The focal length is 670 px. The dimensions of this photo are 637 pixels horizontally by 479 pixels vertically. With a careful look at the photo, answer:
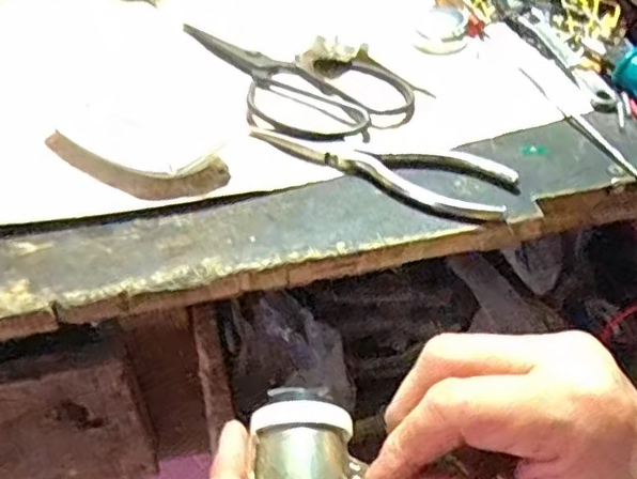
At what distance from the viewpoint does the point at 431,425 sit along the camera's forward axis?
233 millimetres

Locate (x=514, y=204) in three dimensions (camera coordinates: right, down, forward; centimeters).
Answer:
(10.5, -1.9, 35.9)

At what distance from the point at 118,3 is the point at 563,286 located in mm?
404

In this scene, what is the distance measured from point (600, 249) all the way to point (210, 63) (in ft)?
1.022

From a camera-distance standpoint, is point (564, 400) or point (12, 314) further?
point (12, 314)

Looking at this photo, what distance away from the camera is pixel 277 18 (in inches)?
20.03

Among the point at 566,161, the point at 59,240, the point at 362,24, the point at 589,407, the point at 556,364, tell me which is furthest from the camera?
the point at 362,24

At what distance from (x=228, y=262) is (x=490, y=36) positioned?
0.271 metres

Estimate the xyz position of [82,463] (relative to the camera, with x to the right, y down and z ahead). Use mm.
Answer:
(-150, 143, 429)

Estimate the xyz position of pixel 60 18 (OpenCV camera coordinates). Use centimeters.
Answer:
(-19.8, -16.9, 51.7)

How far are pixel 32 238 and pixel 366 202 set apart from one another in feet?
0.565

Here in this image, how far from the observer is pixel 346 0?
51.6 centimetres

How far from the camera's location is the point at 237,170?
1.244ft

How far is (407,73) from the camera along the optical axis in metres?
0.456

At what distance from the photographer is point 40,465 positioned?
0.421m

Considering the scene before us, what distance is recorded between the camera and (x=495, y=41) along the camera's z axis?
1.548ft

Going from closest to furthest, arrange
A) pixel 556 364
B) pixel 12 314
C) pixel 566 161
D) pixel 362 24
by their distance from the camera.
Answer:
pixel 556 364, pixel 12 314, pixel 566 161, pixel 362 24

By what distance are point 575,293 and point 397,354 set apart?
0.145 m

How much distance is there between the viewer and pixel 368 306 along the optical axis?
1.499 ft

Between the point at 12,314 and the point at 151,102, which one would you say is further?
the point at 151,102

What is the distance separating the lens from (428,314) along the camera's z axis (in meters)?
0.456

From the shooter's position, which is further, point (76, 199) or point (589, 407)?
point (76, 199)

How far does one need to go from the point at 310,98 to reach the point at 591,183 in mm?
177
